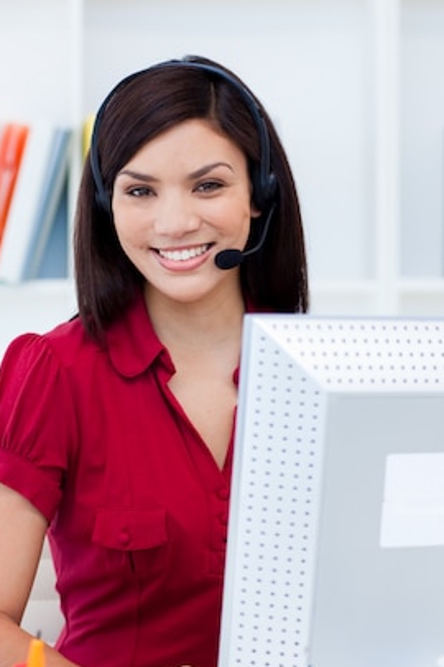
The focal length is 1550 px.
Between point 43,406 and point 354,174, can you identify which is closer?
point 43,406

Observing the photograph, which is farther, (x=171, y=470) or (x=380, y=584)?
(x=171, y=470)

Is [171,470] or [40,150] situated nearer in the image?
[171,470]

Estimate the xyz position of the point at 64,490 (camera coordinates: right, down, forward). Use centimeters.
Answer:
(-19, 19, 187)

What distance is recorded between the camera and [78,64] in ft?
9.21

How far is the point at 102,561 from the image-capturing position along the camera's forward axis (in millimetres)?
1856

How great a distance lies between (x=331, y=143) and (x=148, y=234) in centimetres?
124

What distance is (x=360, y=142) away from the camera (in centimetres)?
306

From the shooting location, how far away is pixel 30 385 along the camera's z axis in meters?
1.86

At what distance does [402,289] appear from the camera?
9.58 ft

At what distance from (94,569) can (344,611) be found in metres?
0.66

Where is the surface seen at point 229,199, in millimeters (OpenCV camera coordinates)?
(9, -163, 1903)

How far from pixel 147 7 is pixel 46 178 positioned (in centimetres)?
45

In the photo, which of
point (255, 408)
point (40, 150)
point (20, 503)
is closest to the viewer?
point (255, 408)

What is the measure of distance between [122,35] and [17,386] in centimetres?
130

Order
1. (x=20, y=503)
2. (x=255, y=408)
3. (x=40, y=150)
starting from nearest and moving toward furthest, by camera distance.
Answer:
(x=255, y=408), (x=20, y=503), (x=40, y=150)

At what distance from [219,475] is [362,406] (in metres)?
0.69

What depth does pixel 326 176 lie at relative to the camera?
10.0ft

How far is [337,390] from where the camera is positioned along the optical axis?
120cm

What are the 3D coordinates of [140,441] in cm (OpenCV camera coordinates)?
(-10, 13, 188)

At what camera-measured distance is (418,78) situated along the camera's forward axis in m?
3.08

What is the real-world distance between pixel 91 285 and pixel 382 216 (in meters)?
1.07

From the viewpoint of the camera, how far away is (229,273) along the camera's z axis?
6.53ft
